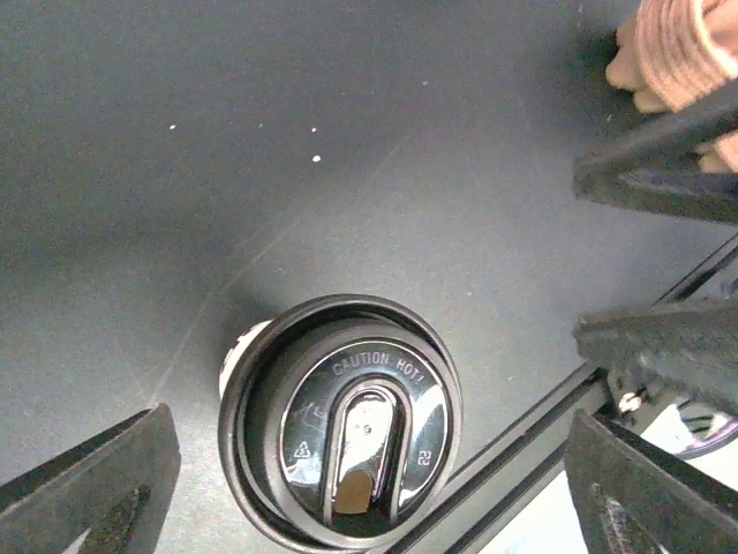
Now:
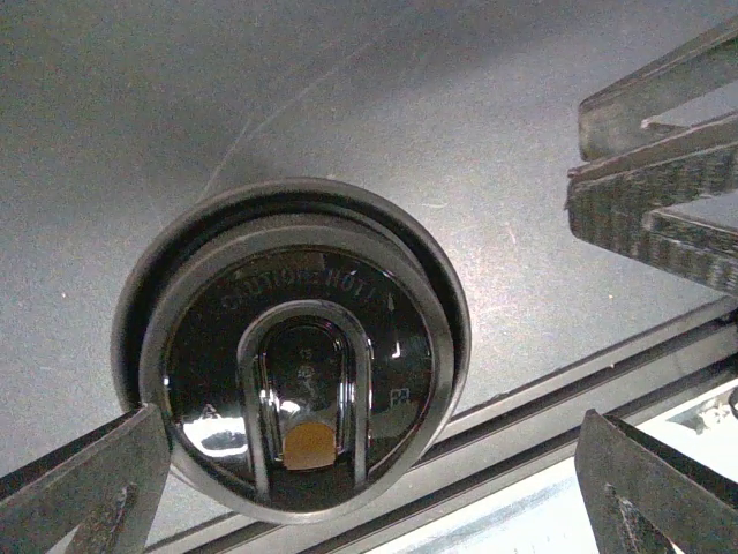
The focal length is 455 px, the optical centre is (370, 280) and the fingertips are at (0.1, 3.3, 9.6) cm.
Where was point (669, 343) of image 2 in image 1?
[560, 405]
